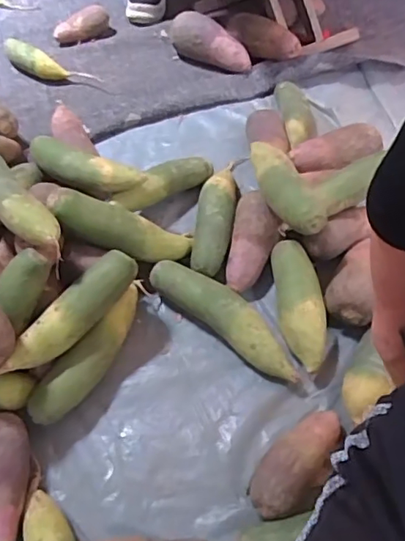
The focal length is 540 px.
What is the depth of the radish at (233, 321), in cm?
74.9
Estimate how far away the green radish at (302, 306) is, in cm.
74.7
